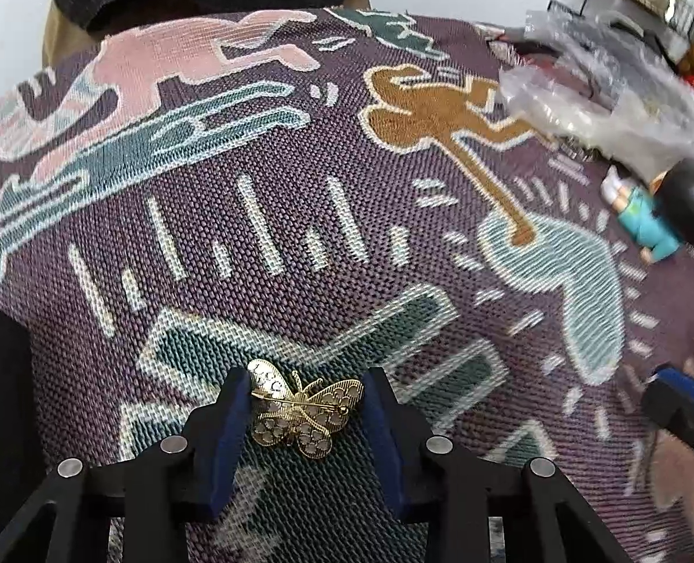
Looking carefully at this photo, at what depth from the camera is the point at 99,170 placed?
16.5 cm

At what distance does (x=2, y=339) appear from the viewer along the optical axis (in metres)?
0.088

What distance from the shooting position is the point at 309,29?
276 mm

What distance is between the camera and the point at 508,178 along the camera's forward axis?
211mm

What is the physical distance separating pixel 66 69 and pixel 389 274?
315 mm

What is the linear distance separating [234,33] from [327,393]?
0.306 meters

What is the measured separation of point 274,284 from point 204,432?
0.077 m

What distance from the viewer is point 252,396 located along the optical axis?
12.0cm

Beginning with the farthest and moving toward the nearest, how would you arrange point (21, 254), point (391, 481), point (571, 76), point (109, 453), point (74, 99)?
1. point (571, 76)
2. point (74, 99)
3. point (21, 254)
4. point (109, 453)
5. point (391, 481)

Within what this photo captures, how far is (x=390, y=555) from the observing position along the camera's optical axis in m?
0.099

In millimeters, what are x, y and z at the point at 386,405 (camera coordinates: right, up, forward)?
(12, -35, 97)

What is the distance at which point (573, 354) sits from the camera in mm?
153

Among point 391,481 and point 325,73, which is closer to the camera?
point 391,481

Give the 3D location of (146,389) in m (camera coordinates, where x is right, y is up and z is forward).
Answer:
(-0.075, -0.041, 0.115)

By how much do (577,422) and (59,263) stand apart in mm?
264

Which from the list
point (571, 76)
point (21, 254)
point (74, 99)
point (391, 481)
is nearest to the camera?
point (391, 481)

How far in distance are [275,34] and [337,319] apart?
0.279 m

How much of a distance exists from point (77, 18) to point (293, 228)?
437mm

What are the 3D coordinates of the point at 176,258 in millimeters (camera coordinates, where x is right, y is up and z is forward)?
(-75, 11, 146)

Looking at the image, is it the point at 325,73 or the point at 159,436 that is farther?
the point at 325,73

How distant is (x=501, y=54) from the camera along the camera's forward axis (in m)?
0.341

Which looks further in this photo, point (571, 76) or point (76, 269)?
point (571, 76)

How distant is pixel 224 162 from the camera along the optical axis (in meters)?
0.179
